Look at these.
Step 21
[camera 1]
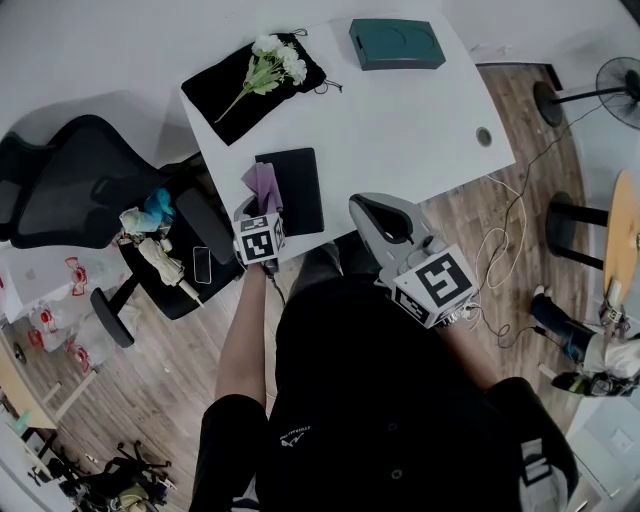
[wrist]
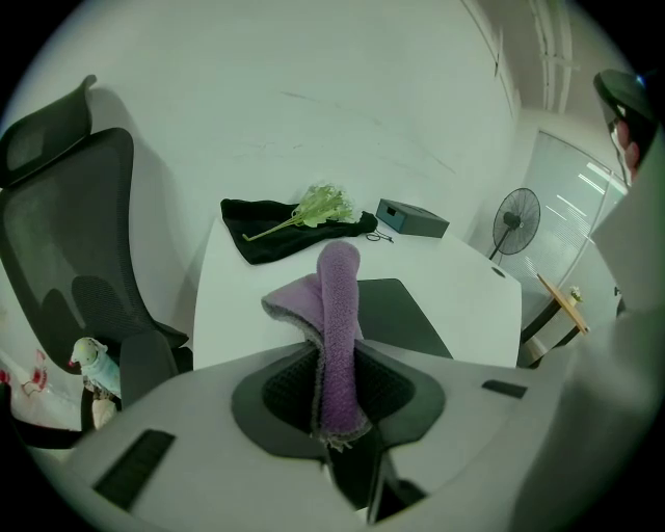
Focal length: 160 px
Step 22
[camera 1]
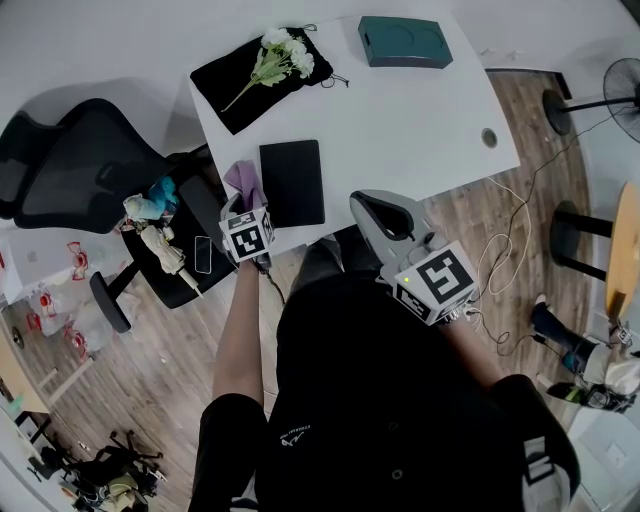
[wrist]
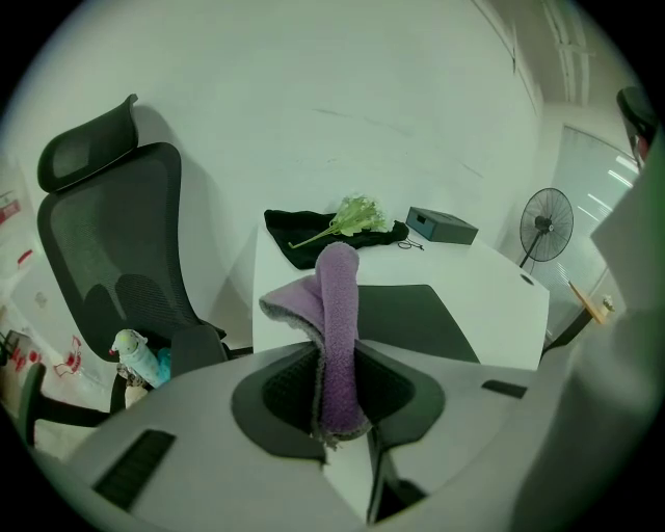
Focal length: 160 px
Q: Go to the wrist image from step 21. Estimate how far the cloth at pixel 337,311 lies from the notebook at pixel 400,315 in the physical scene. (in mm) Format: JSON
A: {"result_mm": 112}
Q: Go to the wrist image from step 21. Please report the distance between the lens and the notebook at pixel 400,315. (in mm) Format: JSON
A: {"result_mm": 175}
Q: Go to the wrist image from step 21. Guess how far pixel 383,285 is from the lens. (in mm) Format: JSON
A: {"result_mm": 214}
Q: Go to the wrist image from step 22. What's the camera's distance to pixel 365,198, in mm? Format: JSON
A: {"result_mm": 385}
